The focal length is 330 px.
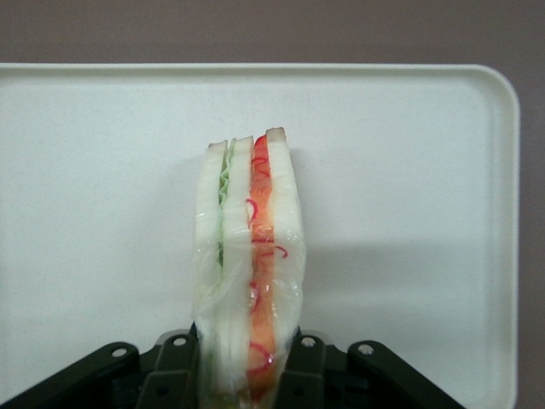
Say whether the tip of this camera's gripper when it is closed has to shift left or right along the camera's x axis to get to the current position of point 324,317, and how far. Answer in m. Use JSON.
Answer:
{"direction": "right", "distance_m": 0.047}

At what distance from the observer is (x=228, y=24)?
0.749 ft

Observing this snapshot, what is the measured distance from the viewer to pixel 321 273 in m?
0.235

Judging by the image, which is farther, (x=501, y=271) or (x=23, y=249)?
(x=501, y=271)

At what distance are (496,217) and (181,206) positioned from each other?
9.03 inches

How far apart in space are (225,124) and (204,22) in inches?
2.84

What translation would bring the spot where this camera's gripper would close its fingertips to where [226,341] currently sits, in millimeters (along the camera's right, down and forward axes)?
(-5, -4, -43)

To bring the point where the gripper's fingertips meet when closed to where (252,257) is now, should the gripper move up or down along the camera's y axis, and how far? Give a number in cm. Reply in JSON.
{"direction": "up", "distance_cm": 3.3}

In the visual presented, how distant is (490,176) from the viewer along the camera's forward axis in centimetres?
24.2

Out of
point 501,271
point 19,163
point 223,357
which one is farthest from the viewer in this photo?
point 501,271

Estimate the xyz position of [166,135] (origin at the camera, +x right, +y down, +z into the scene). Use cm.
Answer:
(-7.4, -5.1, 22.6)

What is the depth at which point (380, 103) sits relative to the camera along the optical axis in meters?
0.236

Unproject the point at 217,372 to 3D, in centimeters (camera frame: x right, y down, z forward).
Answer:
(-2.0, 5.8, 11.7)

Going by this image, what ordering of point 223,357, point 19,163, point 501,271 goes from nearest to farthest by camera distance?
point 223,357 < point 19,163 < point 501,271

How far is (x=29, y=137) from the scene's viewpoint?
221 mm

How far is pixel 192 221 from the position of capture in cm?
22.8

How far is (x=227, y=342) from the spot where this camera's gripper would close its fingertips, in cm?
4.4

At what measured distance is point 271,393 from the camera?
115 millimetres

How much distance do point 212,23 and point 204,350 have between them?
21.0 centimetres

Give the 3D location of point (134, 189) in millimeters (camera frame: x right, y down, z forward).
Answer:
(-96, -13, 226)

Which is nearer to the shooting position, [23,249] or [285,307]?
[285,307]

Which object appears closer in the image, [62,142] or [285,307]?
[285,307]

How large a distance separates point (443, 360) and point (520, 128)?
18.1 cm

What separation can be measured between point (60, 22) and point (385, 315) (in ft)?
0.996

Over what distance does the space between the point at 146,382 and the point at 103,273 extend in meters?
0.160

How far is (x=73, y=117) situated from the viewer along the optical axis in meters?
0.222

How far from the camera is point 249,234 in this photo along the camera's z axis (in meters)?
0.136
